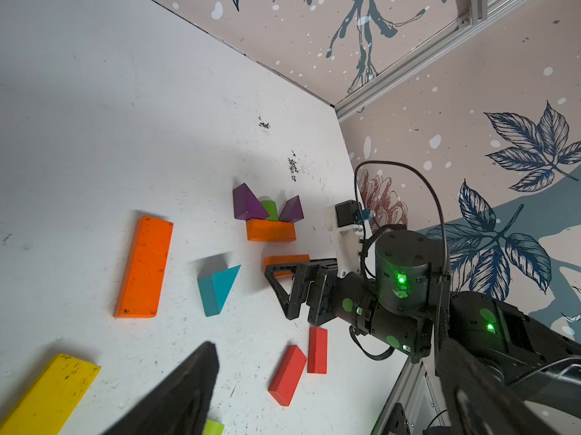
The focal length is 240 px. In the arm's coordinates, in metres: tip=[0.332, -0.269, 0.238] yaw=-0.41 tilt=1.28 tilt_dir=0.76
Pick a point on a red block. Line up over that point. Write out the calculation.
Red block: at (291, 369)
Going straight down, the gripper lands at: (117, 374)
Offset right in the image ≈ 0.191 m
Offset up in the image ≈ 0.014 m
Image right, in the arm's axes = (cos(yaw), sin(yaw)) = (cos(-0.41), sin(-0.41)) = (0.917, -0.399)
Image up, in the arm's axes = (-sin(yaw), cos(yaw)) = (0.399, 0.917)
Move = offset right × image right + offset up × image up = 0.191 × (0.917, -0.399) + 0.014 × (0.399, 0.917) = (0.181, -0.063) m
Target = tip + move = (0.332, -0.269) + (0.181, -0.063) = (0.513, -0.332) m
Length of the move = √(0.181² + (-0.063)²) = 0.192 m
Already lined up (within 0.02 m)? 0.192 ≥ 0.02, so no
